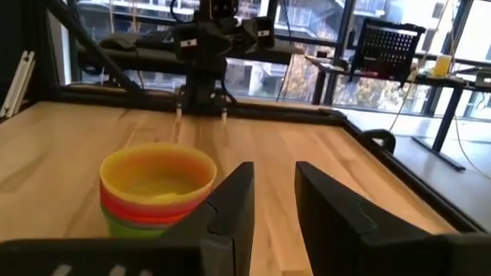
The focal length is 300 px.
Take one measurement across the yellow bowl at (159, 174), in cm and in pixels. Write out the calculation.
Actual size ≈ 11.4 cm
Opposite edges: (100, 174), (215, 174)
Size in the image = 215 − 100 = 115 px
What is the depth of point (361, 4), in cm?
366.3
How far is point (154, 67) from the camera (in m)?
1.06
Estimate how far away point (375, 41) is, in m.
2.35
